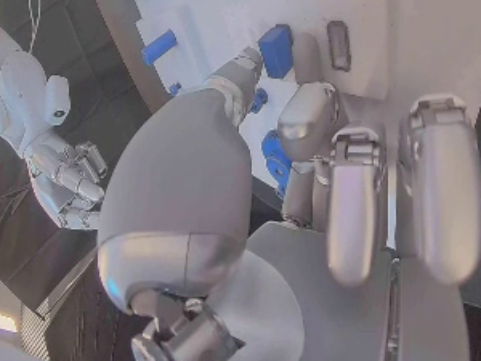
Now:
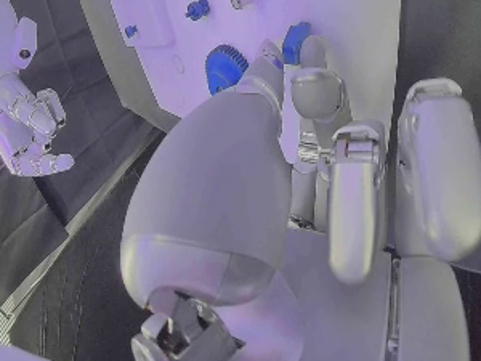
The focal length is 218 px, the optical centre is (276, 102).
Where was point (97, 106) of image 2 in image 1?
[126, 114]
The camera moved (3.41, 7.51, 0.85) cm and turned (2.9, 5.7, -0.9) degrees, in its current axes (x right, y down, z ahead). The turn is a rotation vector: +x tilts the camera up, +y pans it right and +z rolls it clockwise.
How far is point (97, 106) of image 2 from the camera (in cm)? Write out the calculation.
Same point in image 1: (126, 114)
Lens distortion: too large to triangulate
Depth ≈ 100.2 cm
